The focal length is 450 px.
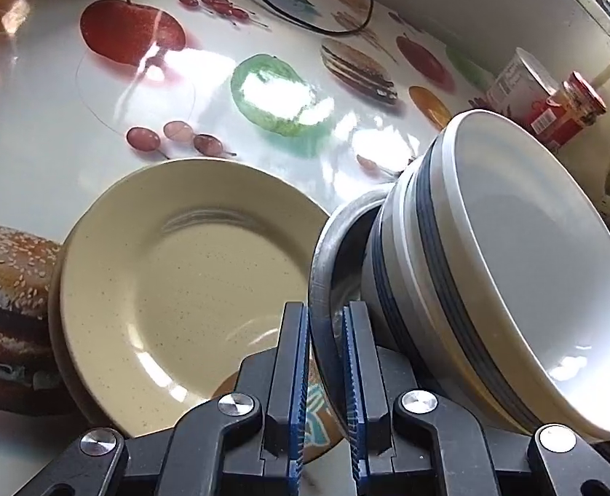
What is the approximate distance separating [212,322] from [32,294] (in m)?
0.084

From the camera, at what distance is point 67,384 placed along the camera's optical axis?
14.8 cm

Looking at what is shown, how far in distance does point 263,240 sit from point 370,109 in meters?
0.222

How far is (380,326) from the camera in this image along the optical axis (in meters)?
0.110

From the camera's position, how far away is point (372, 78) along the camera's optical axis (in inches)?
16.73

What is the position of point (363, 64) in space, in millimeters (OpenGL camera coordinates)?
(61, 190, -435)

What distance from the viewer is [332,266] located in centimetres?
13.3

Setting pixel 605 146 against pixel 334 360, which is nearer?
pixel 334 360

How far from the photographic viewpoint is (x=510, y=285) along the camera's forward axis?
15.5 centimetres

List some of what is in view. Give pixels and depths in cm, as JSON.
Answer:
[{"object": "fruit-print desk", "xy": [48, 121], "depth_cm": 21.4}, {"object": "metal bowl", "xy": [335, 253], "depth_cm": 13.5}, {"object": "blue-striped bowl", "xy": [528, 267], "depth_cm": 15.4}, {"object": "cream plates", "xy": [186, 289], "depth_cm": 19.3}]

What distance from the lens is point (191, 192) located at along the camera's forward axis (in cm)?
20.9

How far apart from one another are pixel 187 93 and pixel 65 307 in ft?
0.594

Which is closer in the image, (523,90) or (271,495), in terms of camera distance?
(271,495)

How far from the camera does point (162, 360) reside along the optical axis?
172mm

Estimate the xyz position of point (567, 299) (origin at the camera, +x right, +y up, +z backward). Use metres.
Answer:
(0.101, -0.022, -0.151)

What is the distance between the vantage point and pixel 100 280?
168 mm

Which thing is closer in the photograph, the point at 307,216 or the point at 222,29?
the point at 307,216

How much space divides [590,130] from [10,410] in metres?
0.799
